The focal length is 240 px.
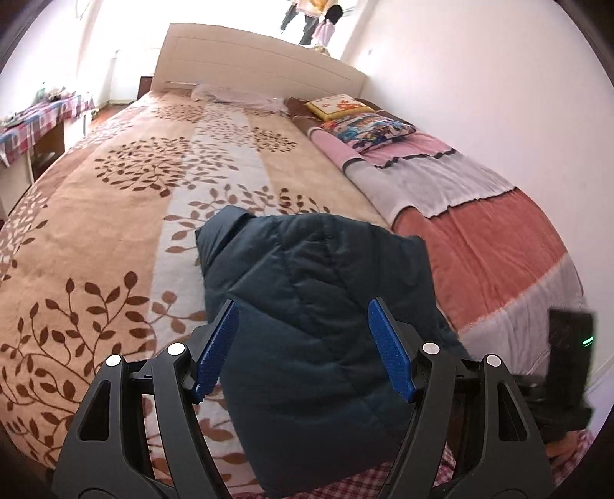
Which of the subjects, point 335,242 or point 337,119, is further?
point 337,119

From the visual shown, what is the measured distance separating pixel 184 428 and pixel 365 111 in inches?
62.09

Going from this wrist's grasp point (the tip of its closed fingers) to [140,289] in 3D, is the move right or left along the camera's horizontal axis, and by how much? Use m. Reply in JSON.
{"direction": "left", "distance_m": 0.232}

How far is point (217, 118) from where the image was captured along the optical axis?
971 mm

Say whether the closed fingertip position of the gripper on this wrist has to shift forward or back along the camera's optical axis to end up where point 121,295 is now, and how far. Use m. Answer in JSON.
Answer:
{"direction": "forward", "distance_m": 0.115}

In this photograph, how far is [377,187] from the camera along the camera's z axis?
2.413 feet

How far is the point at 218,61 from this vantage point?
1.26 metres

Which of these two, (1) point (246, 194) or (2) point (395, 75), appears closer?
(1) point (246, 194)

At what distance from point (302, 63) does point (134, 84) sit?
2.58 m

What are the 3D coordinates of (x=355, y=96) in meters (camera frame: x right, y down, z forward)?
(0.459, -1.378, 1.802)

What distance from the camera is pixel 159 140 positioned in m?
0.62

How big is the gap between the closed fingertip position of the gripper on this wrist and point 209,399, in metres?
0.19

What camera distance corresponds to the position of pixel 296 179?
2.305 feet

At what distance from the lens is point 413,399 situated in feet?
0.20

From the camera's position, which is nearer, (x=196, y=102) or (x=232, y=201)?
(x=232, y=201)

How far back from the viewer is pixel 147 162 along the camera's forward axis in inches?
19.61

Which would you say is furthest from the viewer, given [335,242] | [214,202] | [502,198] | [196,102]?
[196,102]

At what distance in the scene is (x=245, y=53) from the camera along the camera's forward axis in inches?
50.56

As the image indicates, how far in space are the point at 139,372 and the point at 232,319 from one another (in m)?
0.06

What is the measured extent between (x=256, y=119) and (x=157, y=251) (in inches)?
43.46

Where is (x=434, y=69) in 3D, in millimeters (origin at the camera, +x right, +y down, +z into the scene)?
(869, -1188, 1053)

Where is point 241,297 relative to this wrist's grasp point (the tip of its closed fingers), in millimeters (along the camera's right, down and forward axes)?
(-61, 14, 87)

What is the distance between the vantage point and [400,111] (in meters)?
1.40

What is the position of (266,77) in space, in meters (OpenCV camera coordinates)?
(-0.301, -1.317, 1.462)

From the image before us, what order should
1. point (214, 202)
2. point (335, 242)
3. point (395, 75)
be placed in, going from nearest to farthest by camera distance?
point (335, 242)
point (214, 202)
point (395, 75)

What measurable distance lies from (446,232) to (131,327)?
2.587 feet

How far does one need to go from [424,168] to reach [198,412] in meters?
1.01
